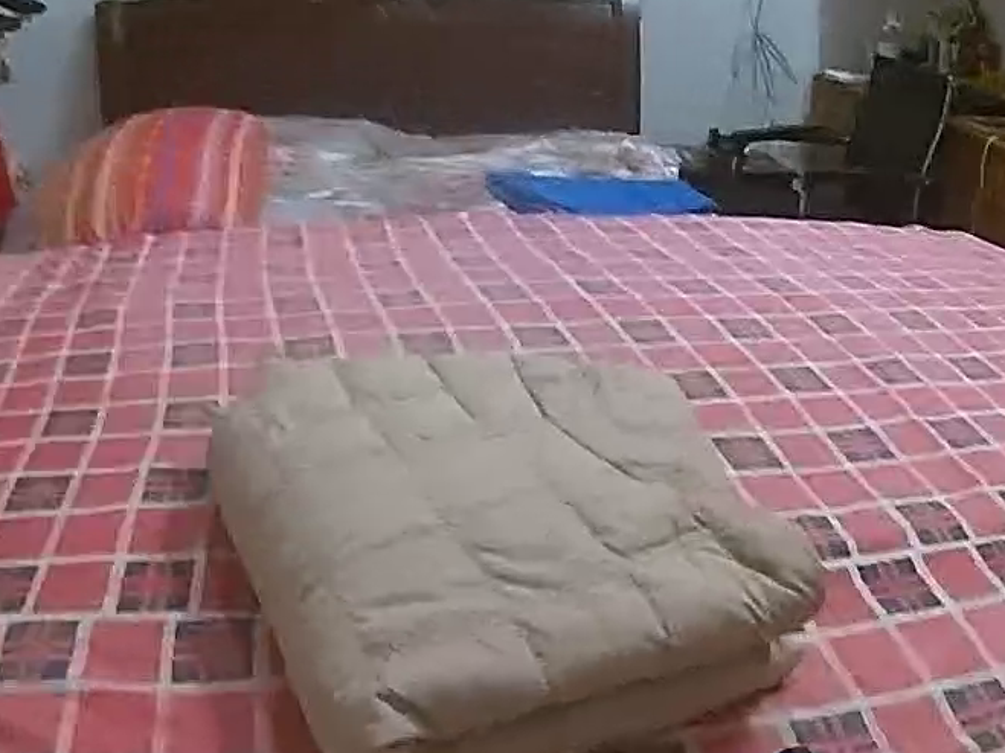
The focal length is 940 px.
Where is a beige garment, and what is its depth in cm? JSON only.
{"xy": [497, 560], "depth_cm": 37.9}
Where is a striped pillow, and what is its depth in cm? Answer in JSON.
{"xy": [166, 168], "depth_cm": 182.8}
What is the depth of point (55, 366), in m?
0.77
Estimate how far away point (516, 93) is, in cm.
304.7
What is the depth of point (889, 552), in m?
0.49
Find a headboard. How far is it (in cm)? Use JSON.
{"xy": [386, 51], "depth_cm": 298.5}
